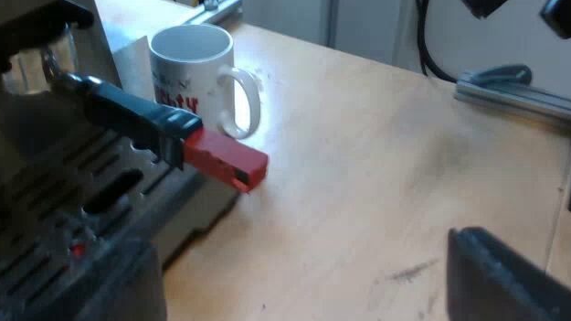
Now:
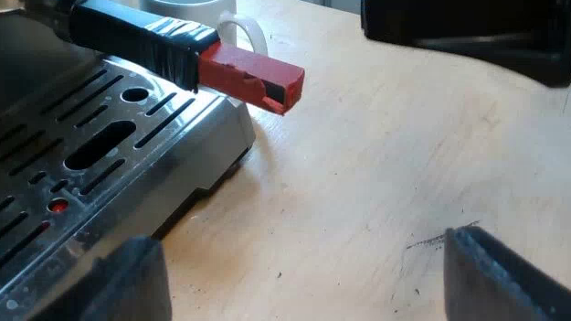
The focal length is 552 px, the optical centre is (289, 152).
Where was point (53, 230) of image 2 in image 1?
[73, 270]
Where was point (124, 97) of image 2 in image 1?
[134, 146]
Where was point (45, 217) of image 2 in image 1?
[67, 257]
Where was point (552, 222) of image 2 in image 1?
hidden
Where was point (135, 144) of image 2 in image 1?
[142, 191]
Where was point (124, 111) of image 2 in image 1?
[133, 160]
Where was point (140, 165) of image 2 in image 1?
[146, 212]
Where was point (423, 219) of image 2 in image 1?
[392, 257]
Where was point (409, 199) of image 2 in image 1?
[381, 238]
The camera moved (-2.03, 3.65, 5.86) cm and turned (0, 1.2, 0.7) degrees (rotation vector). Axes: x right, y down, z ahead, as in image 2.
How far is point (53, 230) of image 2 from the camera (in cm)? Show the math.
Match in image 1: (73, 270)
Lens distortion: small
With the camera's turn undone = (73, 270) rotated by (0, -1.2, -0.7) degrees = (61, 274)
Disparity in y = 274 - 230 = 44 px
Pixels from centre = 274 - 152 = 122 px
Depth = (focal length * move down - pixels from centre * move ahead) / disparity = (552 * 3.65 - 122 * 5.86) / 44 = (2014.8 - 714.92) / 44 = 1299.88 / 44 = 29.5 cm
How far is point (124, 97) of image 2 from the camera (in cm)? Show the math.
Match in image 1: (134, 146)
Lens distortion: small
With the camera's turn undone = (134, 146) rotated by (0, -1.2, -0.7) degrees = (121, 148)
Disparity in y = 148 - 97 = 51 px
Pixels from centre = 148 - 152 = -4 px
Depth = (focal length * move down - pixels from centre * move ahead) / disparity = (552 * 3.65 - (-4) * 5.86) / 51 = (2014.8 - (-23.44)) / 51 = 2038.24 / 51 = 40.0 cm
